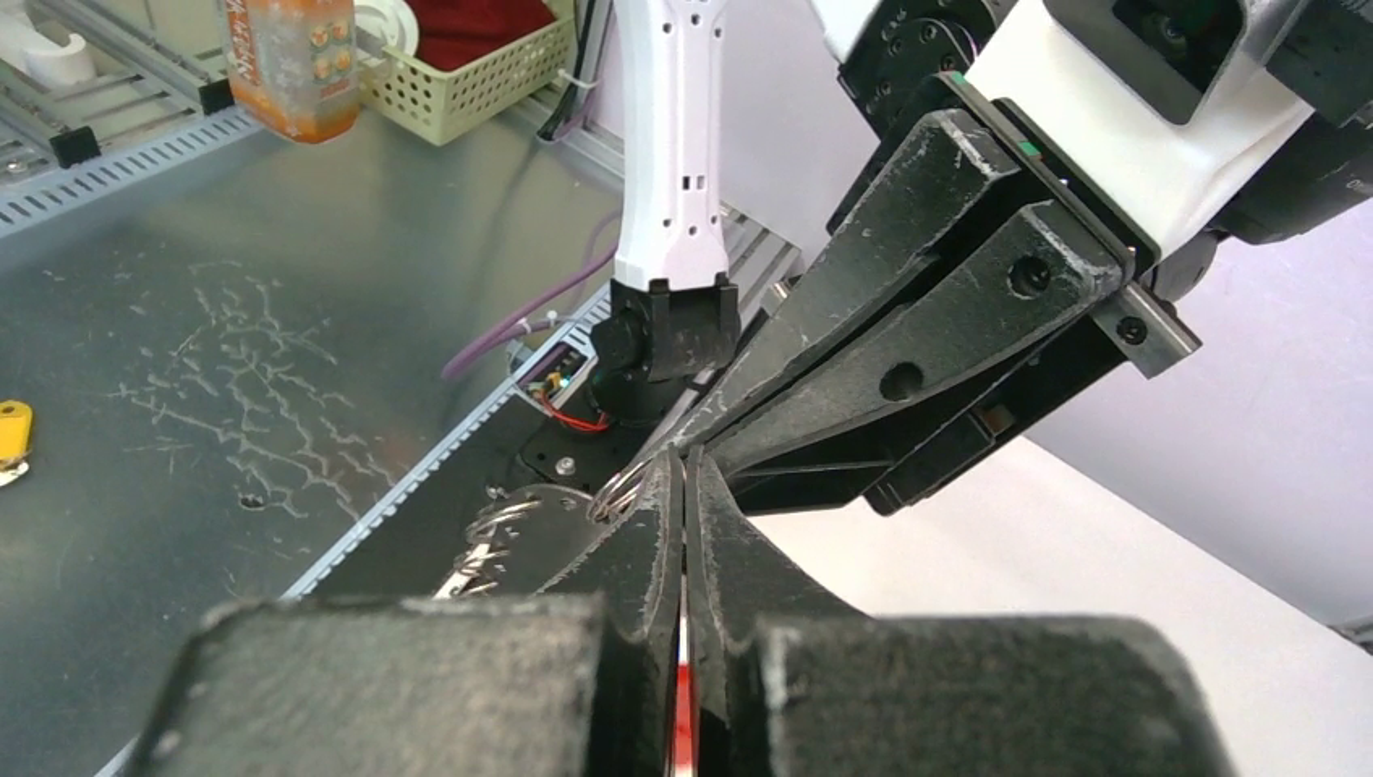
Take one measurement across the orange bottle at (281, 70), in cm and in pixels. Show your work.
True span ≈ 10.6 cm
Edges: (229, 74), (355, 66)
Apparent span = √((355 - 229)² + (74 - 66)²) = 126 px
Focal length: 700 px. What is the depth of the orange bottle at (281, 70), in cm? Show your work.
Depth = focal length × true span / apparent span = 700 × 10.6 / 126 = 58.9 cm
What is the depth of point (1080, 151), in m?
0.14
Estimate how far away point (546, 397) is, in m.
0.54
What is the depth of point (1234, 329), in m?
0.62
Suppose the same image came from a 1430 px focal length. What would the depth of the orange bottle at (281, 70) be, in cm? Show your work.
Depth = focal length × true span / apparent span = 1430 × 10.6 / 126 = 120.3 cm
